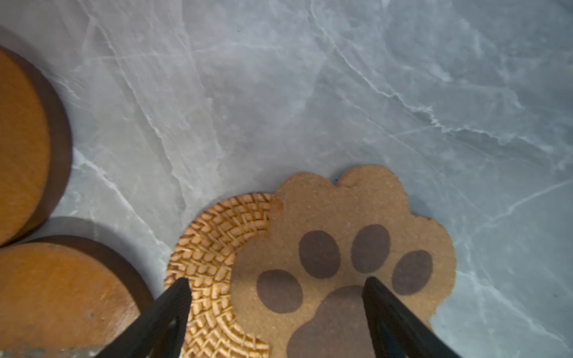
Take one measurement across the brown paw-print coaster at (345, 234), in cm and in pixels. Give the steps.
Real size ~ 11.8 cm
Opposite edges: (234, 264), (455, 259)
Apparent size = sqrt((455 - 234)**2 + (264 - 259)**2) = 221 px
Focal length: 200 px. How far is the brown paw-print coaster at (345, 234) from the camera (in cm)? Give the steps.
Depth = focal length * real size / apparent size = 200 * 11.8 / 221 = 10.7 cm
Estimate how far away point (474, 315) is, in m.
0.117
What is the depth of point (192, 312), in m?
0.108
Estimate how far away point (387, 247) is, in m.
0.105
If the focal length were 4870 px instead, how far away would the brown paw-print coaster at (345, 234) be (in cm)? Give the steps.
Depth = focal length * real size / apparent size = 4870 * 11.8 / 221 = 260.0 cm
